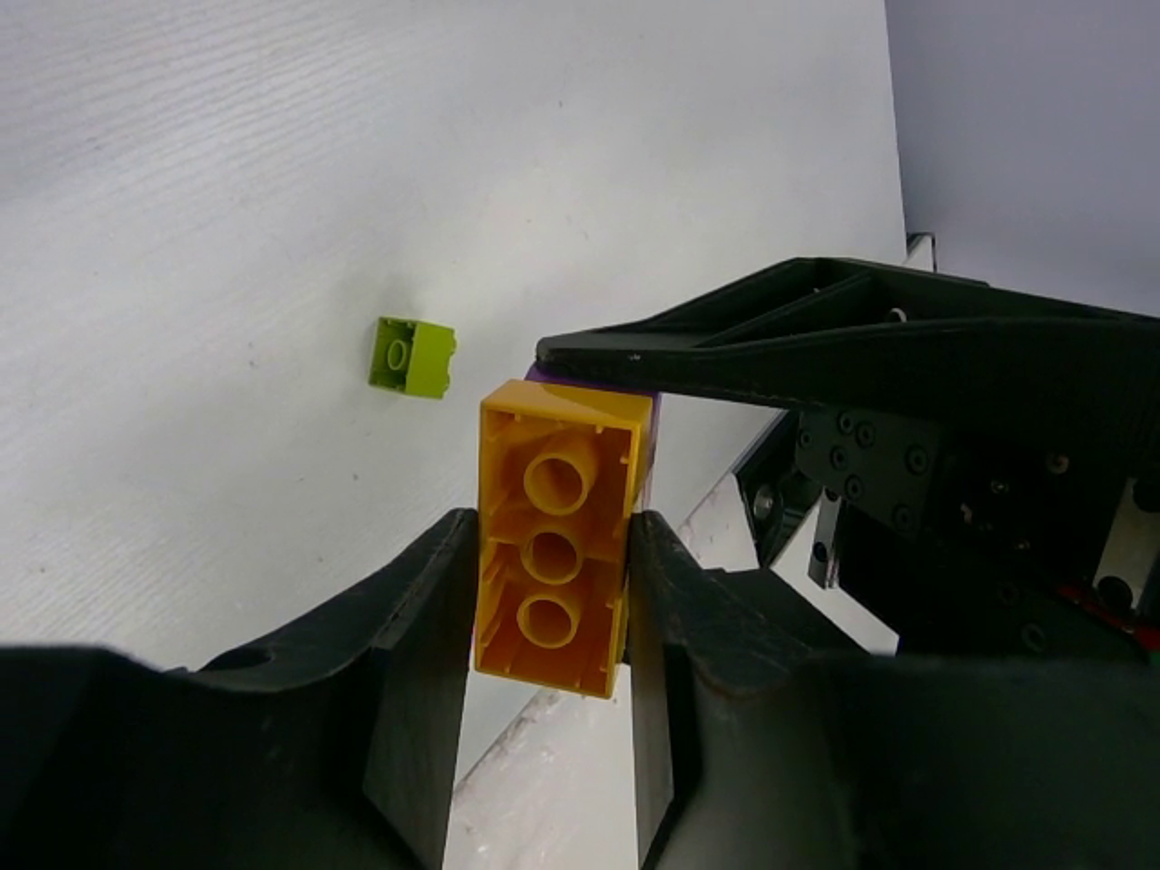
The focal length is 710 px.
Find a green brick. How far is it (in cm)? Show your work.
Pixel: (412, 348)
Edges: (407, 394), (419, 320)
Size in the image = √((419 − 407)² + (394 − 320)²) = 75 px
Real size ≈ 3.1 cm
Depth = focal length × real size ÷ size in the image = 710 × 3.1 ÷ 75 = 29.3 cm
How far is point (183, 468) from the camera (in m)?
0.27
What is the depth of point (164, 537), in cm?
26.6
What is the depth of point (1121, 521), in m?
0.13
